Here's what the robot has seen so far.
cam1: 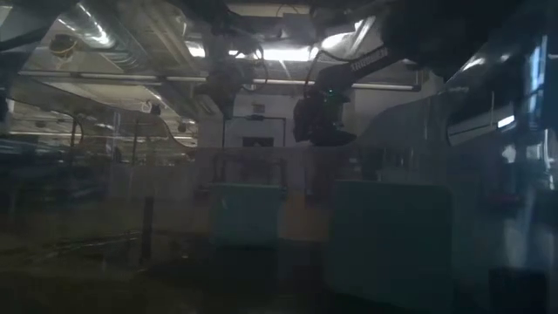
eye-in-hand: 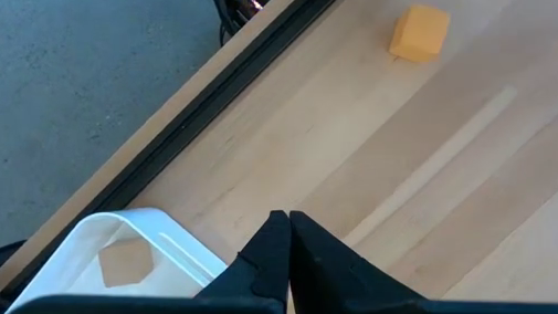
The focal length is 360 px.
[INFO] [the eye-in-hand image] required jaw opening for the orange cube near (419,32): 3.8 cm
